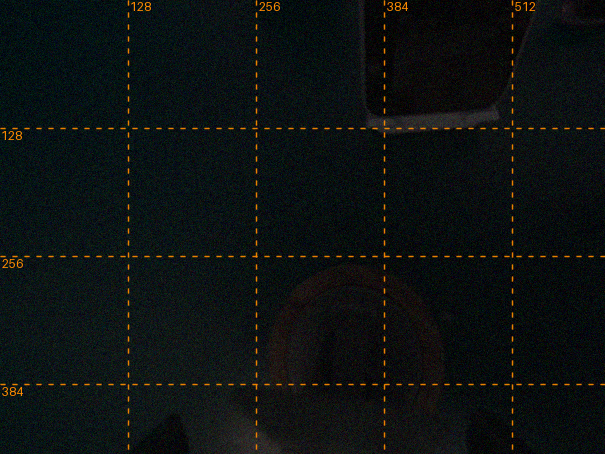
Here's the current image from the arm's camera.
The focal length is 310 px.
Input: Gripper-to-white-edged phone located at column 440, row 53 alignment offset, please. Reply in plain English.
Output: Just 5.9 centimeters to the right and 10.0 centimeters up.
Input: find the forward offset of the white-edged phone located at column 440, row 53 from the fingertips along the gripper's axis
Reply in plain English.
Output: Still 10.8 centimeters.
